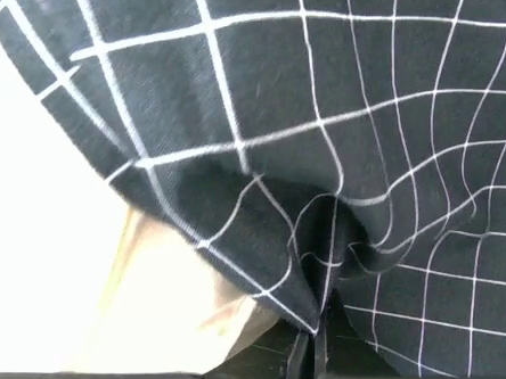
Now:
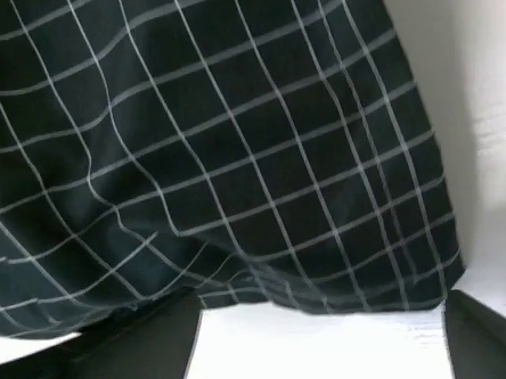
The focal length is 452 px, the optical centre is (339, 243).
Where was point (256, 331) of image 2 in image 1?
out of view
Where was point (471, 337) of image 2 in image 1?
on the gripper
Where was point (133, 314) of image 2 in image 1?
on the gripper
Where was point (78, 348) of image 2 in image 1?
on the gripper
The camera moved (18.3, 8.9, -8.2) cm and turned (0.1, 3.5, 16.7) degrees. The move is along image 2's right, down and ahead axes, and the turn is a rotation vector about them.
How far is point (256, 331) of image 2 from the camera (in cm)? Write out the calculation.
In image 1: out of view, so can't triangulate
Depth ≈ 25.2 cm
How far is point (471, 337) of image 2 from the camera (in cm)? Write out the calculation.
In image 1: it moves with the camera, so can't triangulate
Depth ≈ 12.0 cm
